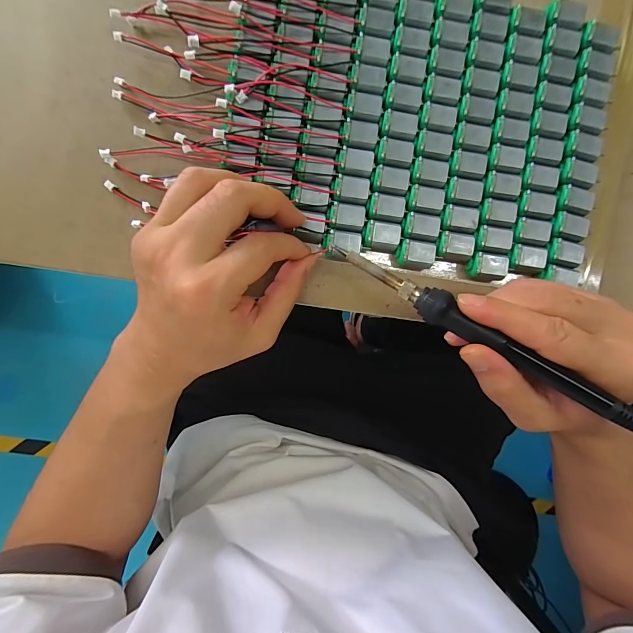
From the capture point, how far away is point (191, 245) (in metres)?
0.183

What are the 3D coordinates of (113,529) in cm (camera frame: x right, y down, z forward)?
(-16.9, 17.7, 28.4)

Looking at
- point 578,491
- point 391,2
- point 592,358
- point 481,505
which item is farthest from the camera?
point 481,505

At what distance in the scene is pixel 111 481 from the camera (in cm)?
26.1

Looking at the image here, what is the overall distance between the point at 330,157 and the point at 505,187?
12.8cm

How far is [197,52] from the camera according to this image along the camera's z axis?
230mm

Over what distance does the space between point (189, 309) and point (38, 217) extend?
0.162m

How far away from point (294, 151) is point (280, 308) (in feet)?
0.363

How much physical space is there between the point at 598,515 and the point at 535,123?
300 millimetres

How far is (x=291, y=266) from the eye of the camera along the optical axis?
23.3 cm

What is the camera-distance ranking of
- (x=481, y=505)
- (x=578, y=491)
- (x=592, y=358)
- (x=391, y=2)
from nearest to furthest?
(x=592, y=358), (x=391, y=2), (x=578, y=491), (x=481, y=505)

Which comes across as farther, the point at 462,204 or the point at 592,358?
the point at 462,204

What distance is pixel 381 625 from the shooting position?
0.729ft

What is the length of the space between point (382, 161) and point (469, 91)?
0.079m

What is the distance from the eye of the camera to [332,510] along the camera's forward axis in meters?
0.294

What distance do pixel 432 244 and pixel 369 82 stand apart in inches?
4.77

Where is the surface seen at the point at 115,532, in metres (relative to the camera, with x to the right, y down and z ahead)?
(-0.168, 0.181, 0.286)

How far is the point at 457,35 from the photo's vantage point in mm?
241

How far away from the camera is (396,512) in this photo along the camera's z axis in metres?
0.300

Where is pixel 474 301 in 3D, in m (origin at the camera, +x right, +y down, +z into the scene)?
(0.088, -0.009, 0.191)

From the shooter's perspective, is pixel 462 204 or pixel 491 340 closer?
pixel 491 340

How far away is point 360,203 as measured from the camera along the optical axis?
0.797 feet

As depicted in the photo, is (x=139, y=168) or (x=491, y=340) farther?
(x=139, y=168)
